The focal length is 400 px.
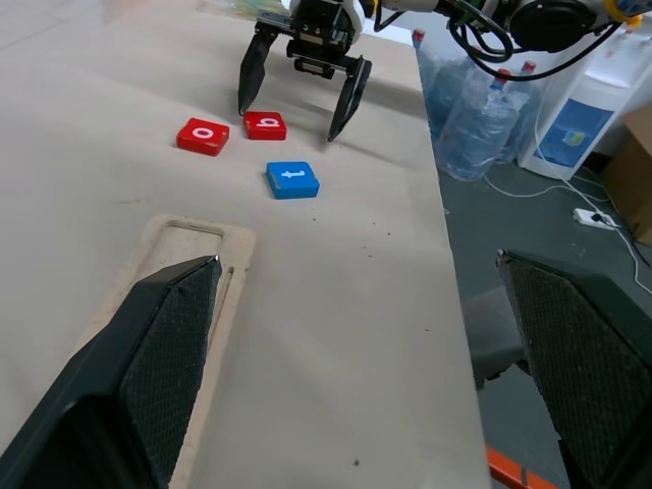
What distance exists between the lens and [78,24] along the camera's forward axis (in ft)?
1.318

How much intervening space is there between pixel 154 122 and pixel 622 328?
31.8 centimetres

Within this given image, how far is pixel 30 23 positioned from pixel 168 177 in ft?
0.902

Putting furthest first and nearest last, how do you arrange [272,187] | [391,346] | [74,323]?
[272,187] > [391,346] > [74,323]

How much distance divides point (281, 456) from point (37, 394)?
3.81 inches

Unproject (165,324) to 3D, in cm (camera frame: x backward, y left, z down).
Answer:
(-7.1, 2.9, 1.4)

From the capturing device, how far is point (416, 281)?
0.793 ft

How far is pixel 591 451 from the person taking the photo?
67 mm

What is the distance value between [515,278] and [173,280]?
7.6cm

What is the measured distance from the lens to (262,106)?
14.17 inches

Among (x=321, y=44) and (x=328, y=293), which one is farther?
(x=321, y=44)

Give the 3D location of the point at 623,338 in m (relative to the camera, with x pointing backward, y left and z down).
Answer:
(-0.061, -0.046, 0.015)

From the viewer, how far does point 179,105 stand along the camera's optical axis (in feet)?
1.081

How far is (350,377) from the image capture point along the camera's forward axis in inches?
7.31

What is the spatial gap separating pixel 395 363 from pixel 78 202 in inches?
7.78

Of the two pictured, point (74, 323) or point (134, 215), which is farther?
point (134, 215)

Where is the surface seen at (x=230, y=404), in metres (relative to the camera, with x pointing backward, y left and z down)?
(-0.164, 0.040, 0.066)

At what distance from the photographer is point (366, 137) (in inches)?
14.24

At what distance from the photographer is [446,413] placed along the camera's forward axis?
0.183 m

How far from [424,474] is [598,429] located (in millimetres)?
114

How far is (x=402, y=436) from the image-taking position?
0.559 ft

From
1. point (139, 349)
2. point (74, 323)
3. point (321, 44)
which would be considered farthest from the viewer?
point (321, 44)

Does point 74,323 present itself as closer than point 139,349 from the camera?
No
